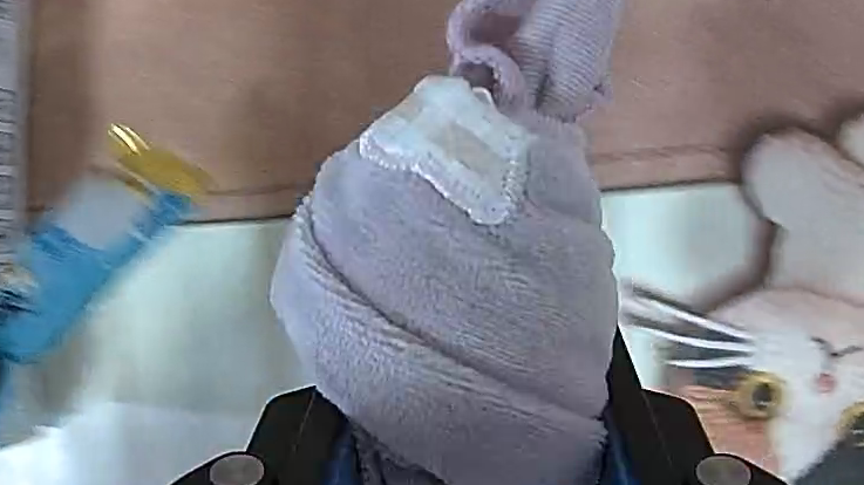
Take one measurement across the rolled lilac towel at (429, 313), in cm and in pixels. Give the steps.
True span ≈ 4.5 cm
Edges: (281, 325), (615, 300)
Span in pixels = √((615 - 281)² + (325 - 300)²) = 335 px
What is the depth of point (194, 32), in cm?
27.1
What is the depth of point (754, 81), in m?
0.217
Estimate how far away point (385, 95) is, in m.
0.248
